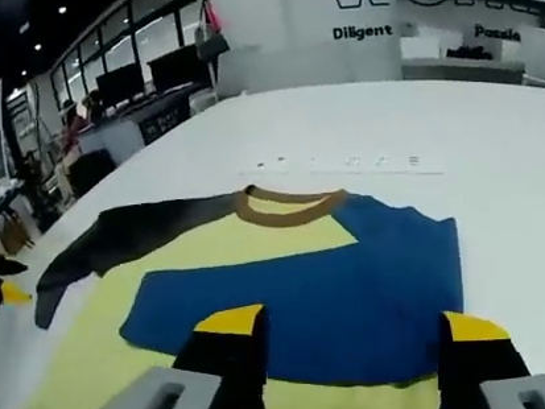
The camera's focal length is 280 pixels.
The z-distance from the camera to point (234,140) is 584 mm.
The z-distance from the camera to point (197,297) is 236 mm.
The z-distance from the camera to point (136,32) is 3345 mm.
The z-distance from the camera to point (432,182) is 289 mm.
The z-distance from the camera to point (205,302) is 229 mm.
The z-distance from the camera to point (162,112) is 2118 mm.
